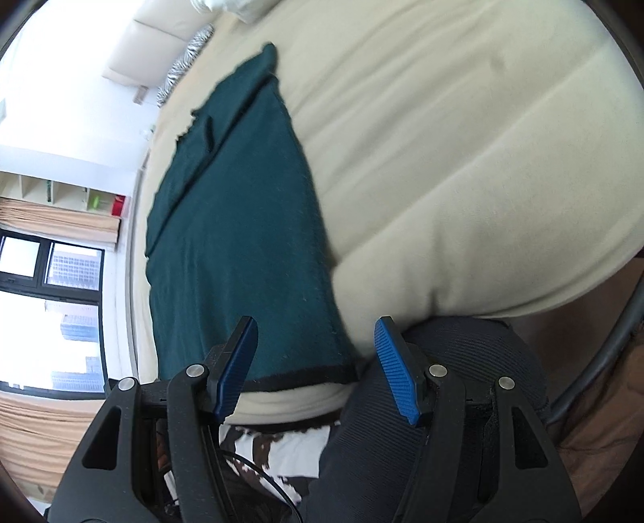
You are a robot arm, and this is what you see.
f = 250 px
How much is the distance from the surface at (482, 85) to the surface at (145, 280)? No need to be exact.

About 0.68 m.

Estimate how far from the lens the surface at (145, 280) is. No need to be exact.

0.50 m, roughly.

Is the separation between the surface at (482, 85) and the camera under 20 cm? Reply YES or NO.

YES

